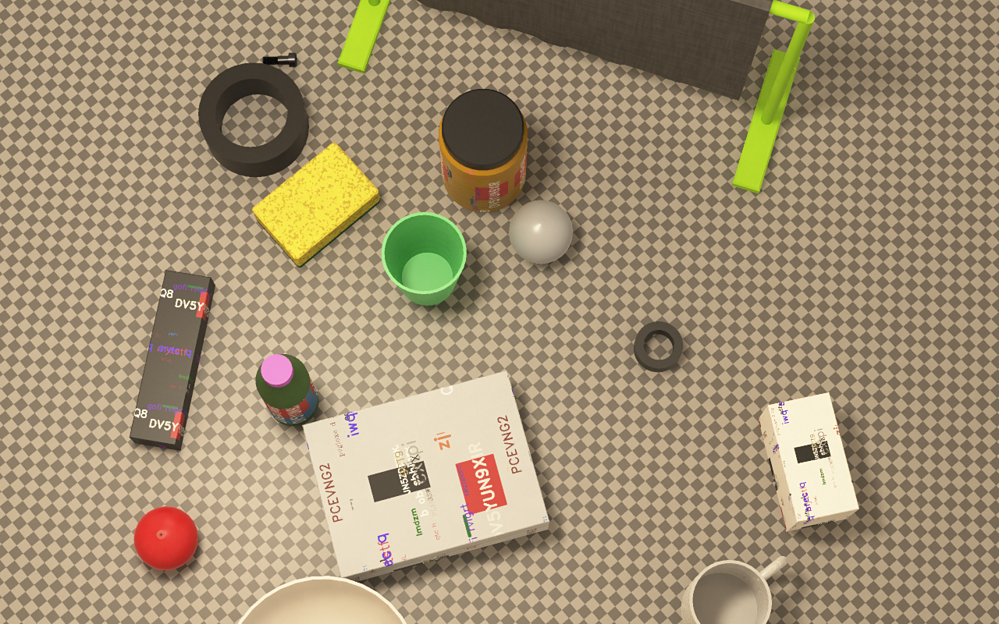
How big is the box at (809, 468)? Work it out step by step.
Real span ≈ 12.6 cm
Endpoints: (792, 400), (823, 524)
Span in the image = √((823 - 792)² + (524 - 400)²) = 128 px
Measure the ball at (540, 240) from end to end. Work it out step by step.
Real span ≈ 6.5 cm
Endpoints: (540, 200), (540, 263)
Span in the image = 263 - 200 = 63 px
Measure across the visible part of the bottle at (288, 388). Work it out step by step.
Real span ≈ 5.0 cm
Endpoints: (263, 401), (310, 378)
Span in the image = √((310 - 263)² + (401 - 378)²) = 52 px
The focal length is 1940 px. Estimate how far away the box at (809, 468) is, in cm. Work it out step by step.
Distance = focal length · real span / span in the image = 1940 · 12.6 / 128 = 191.0 cm
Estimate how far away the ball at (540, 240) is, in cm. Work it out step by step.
Distance = focal length · real span / span in the image = 1940 · 6.5 / 63 = 200.2 cm
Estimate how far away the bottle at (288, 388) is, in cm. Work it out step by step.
Distance = focal length · real span / span in the image = 1940 · 5.0 / 52 = 186.5 cm
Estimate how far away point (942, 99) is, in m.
2.095
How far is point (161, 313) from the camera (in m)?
2.002
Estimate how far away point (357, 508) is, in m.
1.927
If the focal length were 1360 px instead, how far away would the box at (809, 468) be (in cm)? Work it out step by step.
Distance = focal length · real span / span in the image = 1360 · 12.6 / 128 = 133.9 cm
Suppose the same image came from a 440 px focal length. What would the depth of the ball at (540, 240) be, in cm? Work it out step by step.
Distance = focal length · real span / span in the image = 440 · 6.5 / 63 = 45.4 cm
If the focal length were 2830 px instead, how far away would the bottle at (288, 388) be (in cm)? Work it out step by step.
Distance = focal length · real span / span in the image = 2830 · 5.0 / 52 = 272.1 cm
